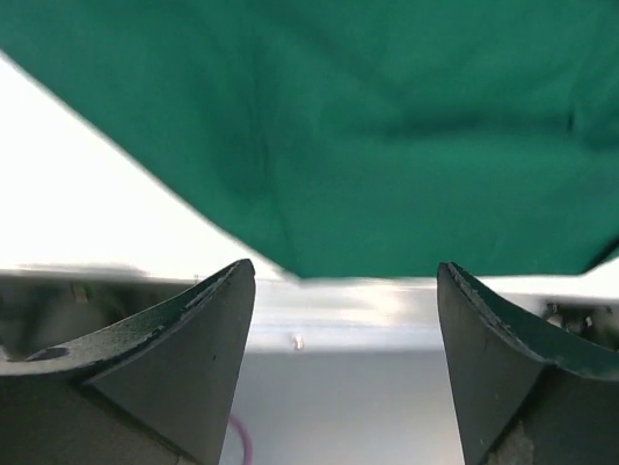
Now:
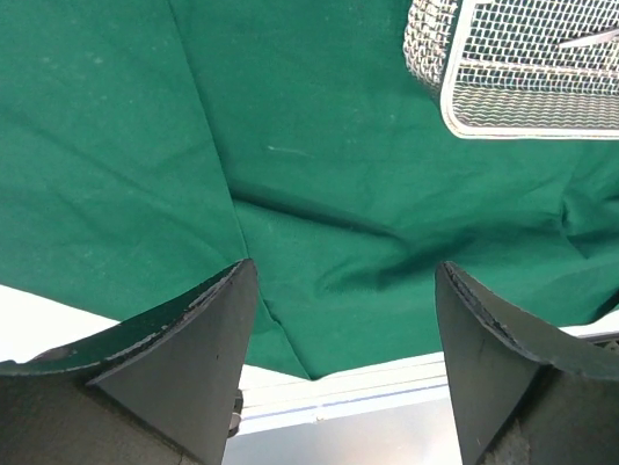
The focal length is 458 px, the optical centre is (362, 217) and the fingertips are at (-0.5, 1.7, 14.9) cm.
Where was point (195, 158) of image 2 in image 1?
out of view
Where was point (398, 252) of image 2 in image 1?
[404, 118]
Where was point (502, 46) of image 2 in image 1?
out of view
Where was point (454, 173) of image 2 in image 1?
[467, 43]
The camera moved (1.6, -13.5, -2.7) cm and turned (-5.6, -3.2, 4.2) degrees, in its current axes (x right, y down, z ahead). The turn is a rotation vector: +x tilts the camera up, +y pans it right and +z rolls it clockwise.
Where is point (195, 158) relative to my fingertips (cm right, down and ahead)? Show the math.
Match in image 1: out of view, so can't triangulate
Depth by eye ≈ 25.9 cm
Right of the camera = (x - centre x) × depth / focal length = (195 - 362) × 25.9 / 458 = -9.4 cm
Down from the camera = (y - centre y) × depth / focal length = (158 - 217) × 25.9 / 458 = -3.3 cm
Offset = (right, down, depth) - fingertips = (-9.4, -3.3, 25.9) - (-0.5, 1.7, 14.9) = (-8.9, -5.0, 11.0) cm
Between the fingers? no
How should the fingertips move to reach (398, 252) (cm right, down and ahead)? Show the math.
Match in image 1: (404, 118)
Lens distortion: small
With the camera's turn undone = (404, 118) rotated by (5.6, 3.2, -4.2) degrees = (422, 65)
Parallax in y = 65 - 252 = -187 px
Pixels from centre = 65 - 217 = -152 px
Depth = (focal length × move down - pixels from centre × move ahead) / parallax = (458 × (-13.5) - (-152) × (-2.7)) / (-187) = (-6183 - 410.4) / (-187) = -6593.4 / (-187) = 35.3 cm
Right of the camera = (x - centre x) × depth / focal length = (398 - 362) × 35.3 / 458 = 2.8 cm
Down from the camera = (y - centre y) × depth / focal length = (252 - 217) × 35.3 / 458 = 2.7 cm
Offset = (right, down, depth) - fingertips = (2.8, 2.7, 35.3) - (-0.5, 1.7, 14.9) = (3.3, 1.0, 20.4) cm
Between the fingers? no
